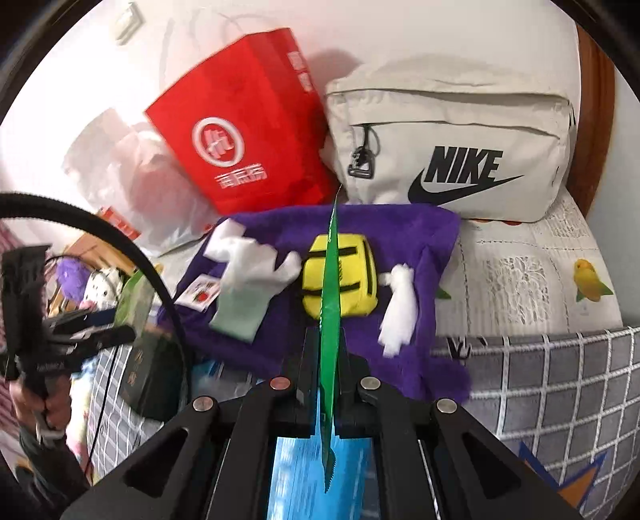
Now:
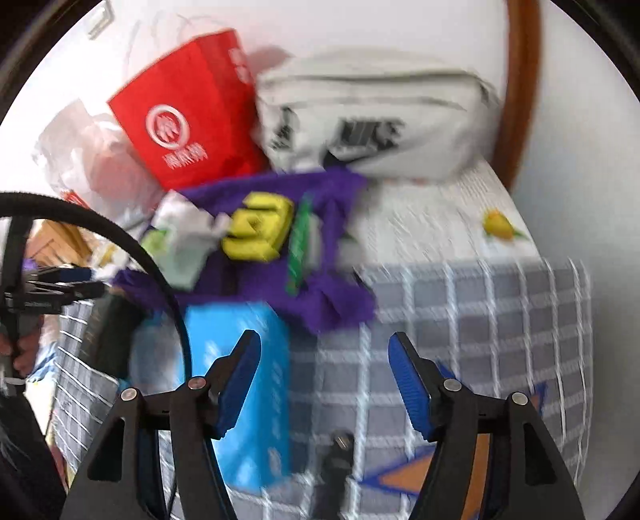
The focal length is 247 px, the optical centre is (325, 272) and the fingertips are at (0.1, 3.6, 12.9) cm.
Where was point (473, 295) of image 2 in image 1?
[566, 375]
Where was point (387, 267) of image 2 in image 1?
[485, 337]
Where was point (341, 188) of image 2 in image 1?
[436, 233]
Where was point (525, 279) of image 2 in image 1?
[611, 353]
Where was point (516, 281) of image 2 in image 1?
[604, 357]
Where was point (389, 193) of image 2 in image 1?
[481, 234]
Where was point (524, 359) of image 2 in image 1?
[593, 437]
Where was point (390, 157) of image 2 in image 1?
[484, 192]
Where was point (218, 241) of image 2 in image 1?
[286, 285]
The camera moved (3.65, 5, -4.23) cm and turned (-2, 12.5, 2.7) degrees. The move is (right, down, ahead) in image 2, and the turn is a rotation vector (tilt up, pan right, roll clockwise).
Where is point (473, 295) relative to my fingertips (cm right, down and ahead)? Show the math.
In image 1: (566, 375)
Lens distortion: too large to triangulate
Estimated depth ≈ 20.8 cm
Right of the camera ≈ 14.3 cm
Down from the camera ≈ 2.3 cm
From the fingertips = (right, down, depth) - fingertips = (14.3, 2.3, 20.8) - (0.1, 3.6, 12.9) = (14.2, -1.3, 7.9) cm
Between the fingers? no
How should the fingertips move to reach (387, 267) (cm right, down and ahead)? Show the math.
In image 1: (485, 337)
Lens distortion: too large to triangulate
Estimated depth ≈ 24.7 cm
Right of the camera = (x - centre x) * depth / focal length = (387 - 325) * 24.7 / 247 = 6.2 cm
Down from the camera = (y - centre y) * depth / focal length = (267 - 272) * 24.7 / 247 = -0.5 cm
From the fingertips = (right, down, depth) - fingertips = (6.2, -0.5, 24.7) - (0.1, 3.6, 12.9) = (6.1, -4.1, 11.8) cm
Between the fingers? no
